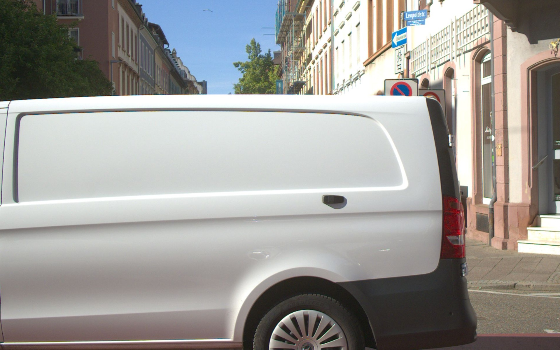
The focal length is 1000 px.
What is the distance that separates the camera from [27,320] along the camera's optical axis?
615 centimetres

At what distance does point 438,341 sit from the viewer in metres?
5.84

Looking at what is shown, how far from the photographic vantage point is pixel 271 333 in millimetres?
5976

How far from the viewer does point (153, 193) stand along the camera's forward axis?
6070 mm

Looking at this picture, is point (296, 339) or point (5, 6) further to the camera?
point (5, 6)

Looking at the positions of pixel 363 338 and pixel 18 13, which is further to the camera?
pixel 18 13

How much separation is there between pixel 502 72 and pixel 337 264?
11.7 m

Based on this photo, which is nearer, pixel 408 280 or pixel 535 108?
pixel 408 280

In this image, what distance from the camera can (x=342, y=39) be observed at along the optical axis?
4575 cm

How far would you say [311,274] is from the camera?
589cm

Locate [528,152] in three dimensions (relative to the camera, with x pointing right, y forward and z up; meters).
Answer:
(4.08, 16.30, 0.30)

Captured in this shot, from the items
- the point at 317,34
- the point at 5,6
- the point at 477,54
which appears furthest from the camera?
the point at 317,34

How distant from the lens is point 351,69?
140 ft

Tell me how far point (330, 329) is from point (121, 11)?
2033 inches

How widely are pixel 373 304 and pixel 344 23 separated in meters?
39.6

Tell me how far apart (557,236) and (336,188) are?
34.8 feet

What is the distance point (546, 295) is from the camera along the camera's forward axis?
39.0 feet

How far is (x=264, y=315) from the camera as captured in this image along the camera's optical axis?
235 inches

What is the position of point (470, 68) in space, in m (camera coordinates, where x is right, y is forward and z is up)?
(3.82, 19.84, 2.03)

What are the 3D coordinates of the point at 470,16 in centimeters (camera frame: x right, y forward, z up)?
(381, 1983, 305)

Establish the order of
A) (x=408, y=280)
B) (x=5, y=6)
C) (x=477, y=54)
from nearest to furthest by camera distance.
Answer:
(x=408, y=280), (x=477, y=54), (x=5, y=6)

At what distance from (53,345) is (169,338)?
0.72 metres

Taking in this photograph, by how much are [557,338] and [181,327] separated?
385 cm
